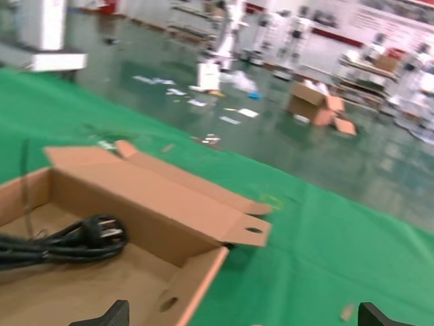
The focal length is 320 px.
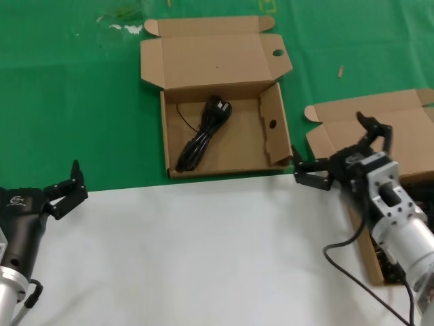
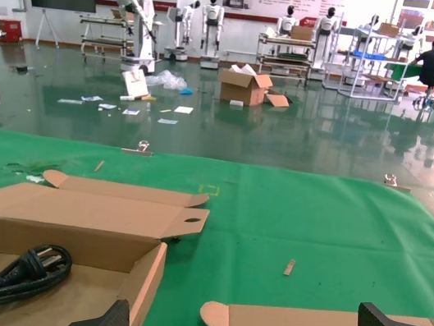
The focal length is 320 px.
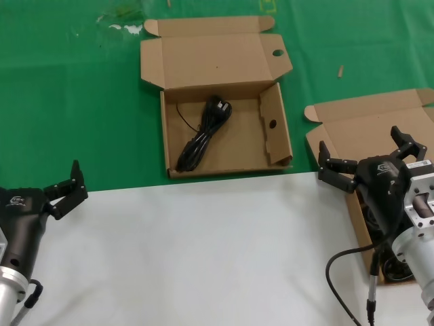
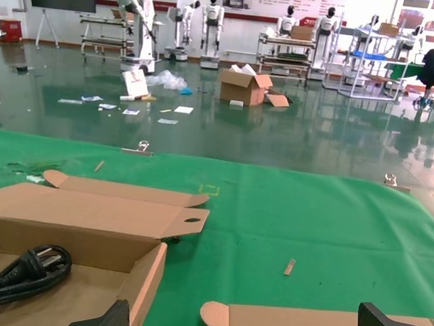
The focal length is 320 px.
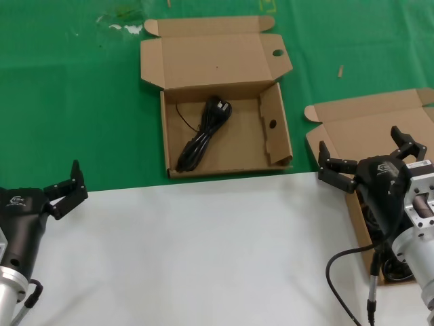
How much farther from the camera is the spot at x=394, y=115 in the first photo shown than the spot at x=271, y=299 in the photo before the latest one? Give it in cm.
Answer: 463
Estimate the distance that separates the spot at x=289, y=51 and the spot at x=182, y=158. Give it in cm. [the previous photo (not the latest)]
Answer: 505
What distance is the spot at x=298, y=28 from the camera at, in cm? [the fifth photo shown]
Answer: 515
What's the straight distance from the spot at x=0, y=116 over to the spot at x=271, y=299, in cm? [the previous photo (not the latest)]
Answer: 348
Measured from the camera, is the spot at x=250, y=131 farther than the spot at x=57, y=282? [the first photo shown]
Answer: yep
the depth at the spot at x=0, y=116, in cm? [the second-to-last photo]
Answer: 307
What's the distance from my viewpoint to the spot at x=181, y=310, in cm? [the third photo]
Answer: 36
